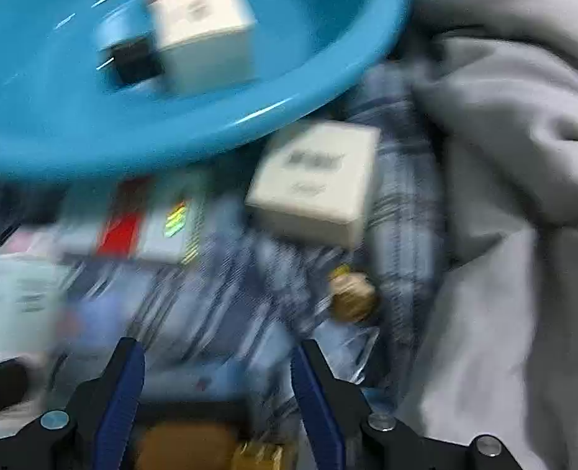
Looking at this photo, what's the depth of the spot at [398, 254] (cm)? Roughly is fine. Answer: Maybe 19cm.
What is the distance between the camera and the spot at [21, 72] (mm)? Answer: Looks like 251mm.
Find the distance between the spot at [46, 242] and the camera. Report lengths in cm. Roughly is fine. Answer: Roughly 20cm.
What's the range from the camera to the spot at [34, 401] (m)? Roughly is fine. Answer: Close to 0.11m.
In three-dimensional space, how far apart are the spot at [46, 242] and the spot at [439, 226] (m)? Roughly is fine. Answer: Roughly 0.23m in a straight line.
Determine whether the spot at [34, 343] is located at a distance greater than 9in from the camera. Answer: no
